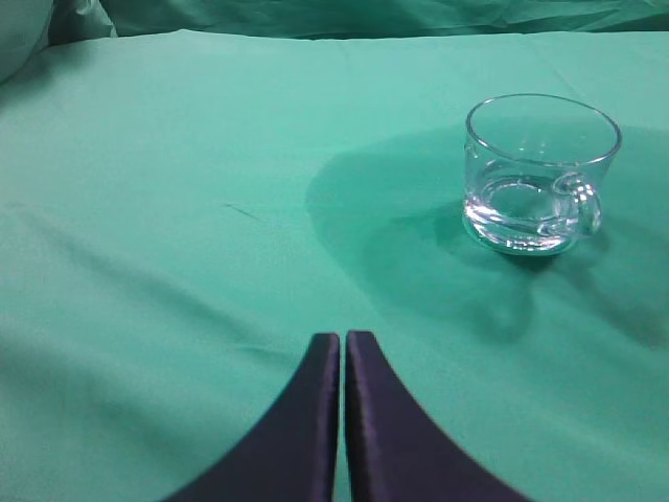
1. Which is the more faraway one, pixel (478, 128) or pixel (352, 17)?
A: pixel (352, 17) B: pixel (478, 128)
A
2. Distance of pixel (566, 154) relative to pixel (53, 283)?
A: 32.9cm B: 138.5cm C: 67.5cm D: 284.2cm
A
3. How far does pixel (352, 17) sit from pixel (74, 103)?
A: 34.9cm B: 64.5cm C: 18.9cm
A
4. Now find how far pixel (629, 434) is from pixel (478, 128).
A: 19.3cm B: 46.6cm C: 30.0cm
A
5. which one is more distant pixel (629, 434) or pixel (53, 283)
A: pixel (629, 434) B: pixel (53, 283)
B
